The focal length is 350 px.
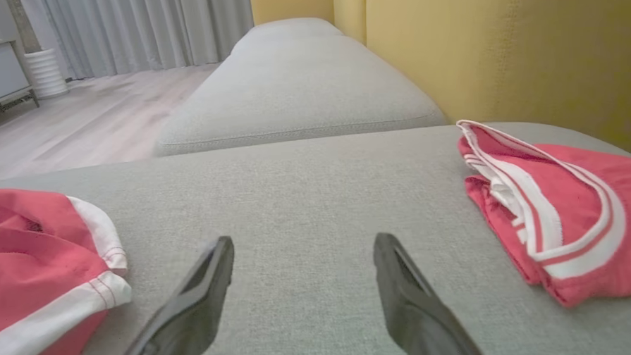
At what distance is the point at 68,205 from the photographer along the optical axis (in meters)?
0.231

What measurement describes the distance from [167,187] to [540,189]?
313mm

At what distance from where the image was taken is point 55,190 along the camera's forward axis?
0.365 metres

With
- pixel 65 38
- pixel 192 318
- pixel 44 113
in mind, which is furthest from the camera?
pixel 65 38

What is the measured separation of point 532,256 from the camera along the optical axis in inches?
7.48

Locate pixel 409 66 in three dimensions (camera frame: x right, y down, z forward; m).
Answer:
(0.239, -0.280, 0.931)

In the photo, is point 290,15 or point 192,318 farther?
point 290,15

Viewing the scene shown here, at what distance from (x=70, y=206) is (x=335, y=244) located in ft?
0.613

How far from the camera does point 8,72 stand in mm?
2355

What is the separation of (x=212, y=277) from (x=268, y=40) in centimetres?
159.3

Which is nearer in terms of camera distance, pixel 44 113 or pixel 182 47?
pixel 44 113

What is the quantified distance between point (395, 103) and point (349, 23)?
4.444 ft

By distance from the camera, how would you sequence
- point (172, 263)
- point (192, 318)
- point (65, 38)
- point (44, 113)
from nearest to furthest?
point (192, 318) < point (172, 263) < point (44, 113) < point (65, 38)

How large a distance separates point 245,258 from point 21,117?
9.818 ft

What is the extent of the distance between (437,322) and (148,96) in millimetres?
2825

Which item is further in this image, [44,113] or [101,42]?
[101,42]

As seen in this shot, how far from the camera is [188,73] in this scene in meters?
3.163

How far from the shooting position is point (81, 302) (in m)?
0.169

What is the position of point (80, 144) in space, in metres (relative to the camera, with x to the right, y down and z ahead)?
(-1.189, -0.172, 1.708)

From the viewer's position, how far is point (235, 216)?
27.8 centimetres

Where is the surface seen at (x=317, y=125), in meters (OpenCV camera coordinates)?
(0.003, -0.088, 0.611)

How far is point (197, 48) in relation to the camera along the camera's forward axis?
11.622 ft

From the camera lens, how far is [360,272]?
0.707 feet
